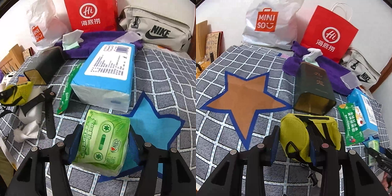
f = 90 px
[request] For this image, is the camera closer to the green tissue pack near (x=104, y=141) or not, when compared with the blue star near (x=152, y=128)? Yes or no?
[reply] yes
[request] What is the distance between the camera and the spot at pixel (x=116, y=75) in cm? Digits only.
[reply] 12.7
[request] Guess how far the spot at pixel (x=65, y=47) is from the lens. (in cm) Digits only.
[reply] 32.8
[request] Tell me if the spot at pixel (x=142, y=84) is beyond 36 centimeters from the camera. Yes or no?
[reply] no
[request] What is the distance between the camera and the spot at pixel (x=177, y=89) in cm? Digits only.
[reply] 14.9
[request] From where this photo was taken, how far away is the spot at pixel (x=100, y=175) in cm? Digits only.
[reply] 9.9
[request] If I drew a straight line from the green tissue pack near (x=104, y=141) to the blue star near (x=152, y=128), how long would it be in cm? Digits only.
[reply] 8.7
